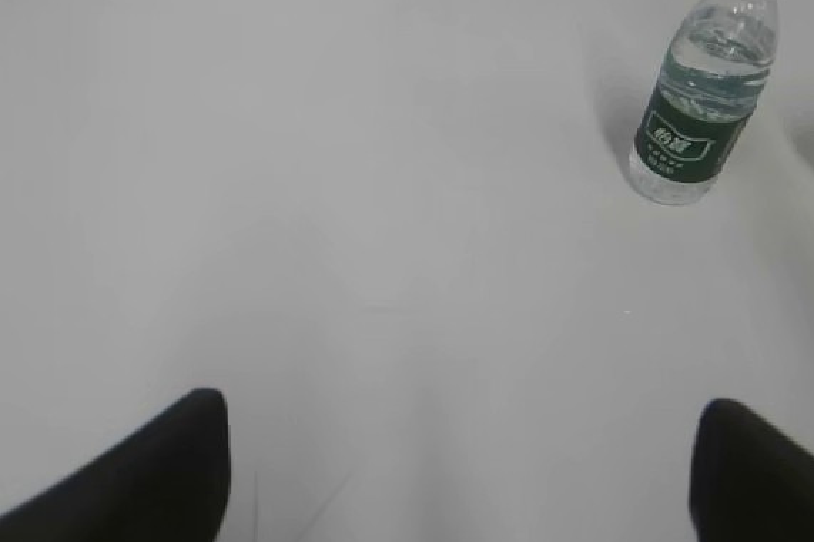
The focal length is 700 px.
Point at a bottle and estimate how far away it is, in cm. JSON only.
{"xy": [702, 93], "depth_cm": 36.3}
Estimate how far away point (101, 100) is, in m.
0.490
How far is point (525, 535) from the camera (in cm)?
31.7
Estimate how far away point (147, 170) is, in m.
0.449
